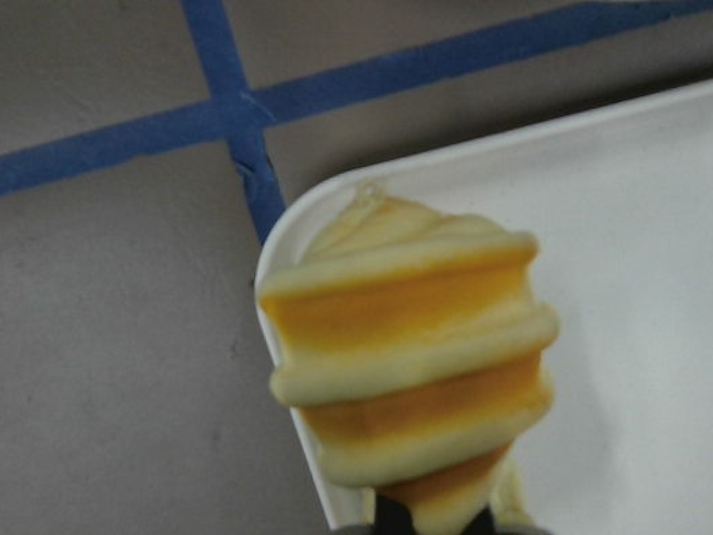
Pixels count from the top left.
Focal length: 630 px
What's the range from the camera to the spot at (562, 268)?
The camera's distance to the spot at (562, 268) comes out to 0.181m.
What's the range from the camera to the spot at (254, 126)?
The camera's distance to the spot at (254, 126) comes out to 0.168m.
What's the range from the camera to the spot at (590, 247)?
The camera's distance to the spot at (590, 247) comes out to 0.179m.
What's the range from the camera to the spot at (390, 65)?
The camera's distance to the spot at (390, 65) comes out to 0.163m.
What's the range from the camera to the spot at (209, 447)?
The camera's distance to the spot at (209, 447) comes out to 0.198m.
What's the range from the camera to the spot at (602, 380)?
The camera's distance to the spot at (602, 380) comes out to 0.193m.
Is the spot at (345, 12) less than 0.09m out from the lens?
No
